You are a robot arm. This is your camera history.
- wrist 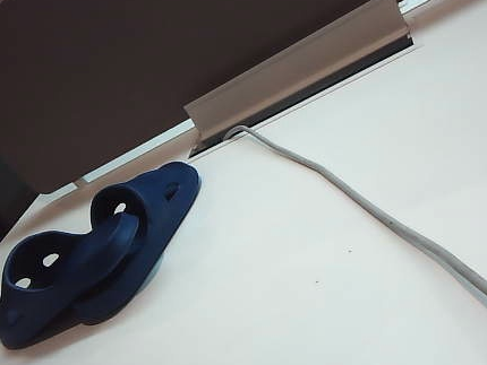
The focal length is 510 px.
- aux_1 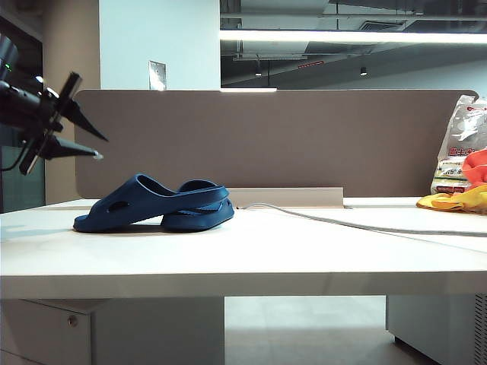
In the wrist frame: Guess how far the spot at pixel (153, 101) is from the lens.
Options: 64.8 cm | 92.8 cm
92.8 cm
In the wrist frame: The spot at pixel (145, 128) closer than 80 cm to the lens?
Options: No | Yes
No
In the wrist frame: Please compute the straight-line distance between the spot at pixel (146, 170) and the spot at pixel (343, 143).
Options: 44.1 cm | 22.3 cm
44.1 cm
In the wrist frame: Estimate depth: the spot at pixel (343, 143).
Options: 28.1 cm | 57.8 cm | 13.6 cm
57.8 cm
